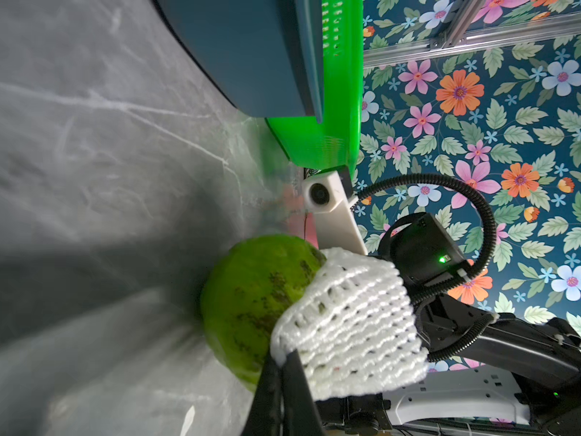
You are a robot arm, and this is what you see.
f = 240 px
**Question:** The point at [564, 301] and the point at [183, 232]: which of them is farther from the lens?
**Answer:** point at [564, 301]

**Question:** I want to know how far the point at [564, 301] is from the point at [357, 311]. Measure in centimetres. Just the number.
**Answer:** 93.7

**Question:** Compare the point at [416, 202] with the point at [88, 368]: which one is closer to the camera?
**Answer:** point at [88, 368]

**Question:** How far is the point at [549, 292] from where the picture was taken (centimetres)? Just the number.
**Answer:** 68.5

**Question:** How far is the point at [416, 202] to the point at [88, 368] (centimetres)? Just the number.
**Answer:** 82.4

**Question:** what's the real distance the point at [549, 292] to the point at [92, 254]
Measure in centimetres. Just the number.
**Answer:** 100.9

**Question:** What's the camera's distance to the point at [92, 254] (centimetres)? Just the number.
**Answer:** 7.6

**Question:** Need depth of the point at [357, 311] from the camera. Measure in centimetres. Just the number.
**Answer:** 11.0

